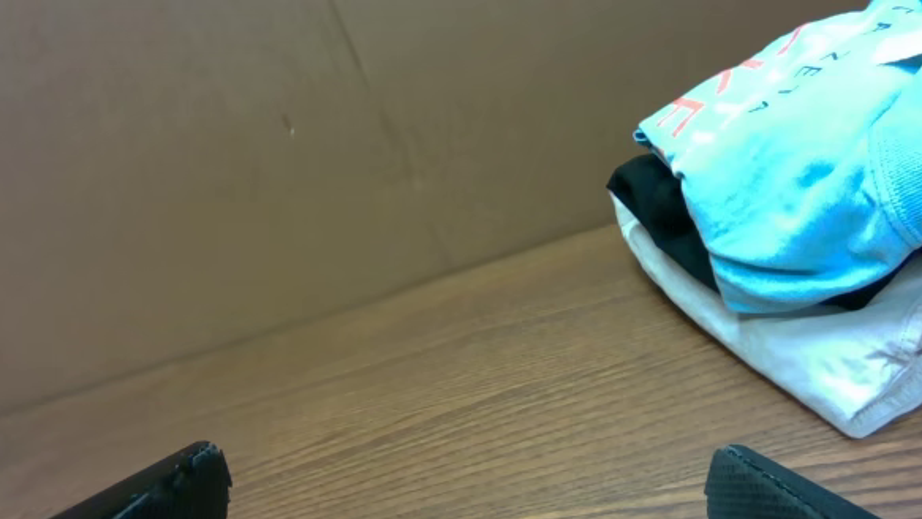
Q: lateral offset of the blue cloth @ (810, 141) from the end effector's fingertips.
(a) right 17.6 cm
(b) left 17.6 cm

a

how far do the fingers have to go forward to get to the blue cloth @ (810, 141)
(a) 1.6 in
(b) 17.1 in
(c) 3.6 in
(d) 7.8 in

d

